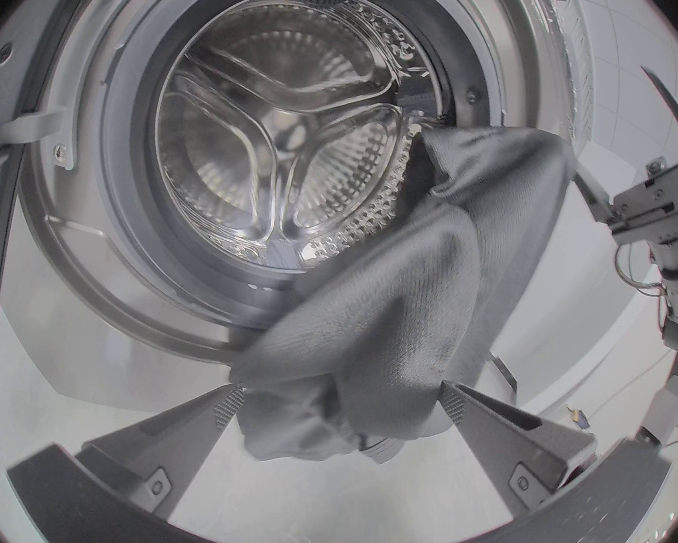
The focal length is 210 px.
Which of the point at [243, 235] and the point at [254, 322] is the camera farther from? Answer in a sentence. The point at [243, 235] is further.
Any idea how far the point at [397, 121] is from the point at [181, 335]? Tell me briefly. ~534 millimetres
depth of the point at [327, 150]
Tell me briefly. 400 millimetres, roughly.
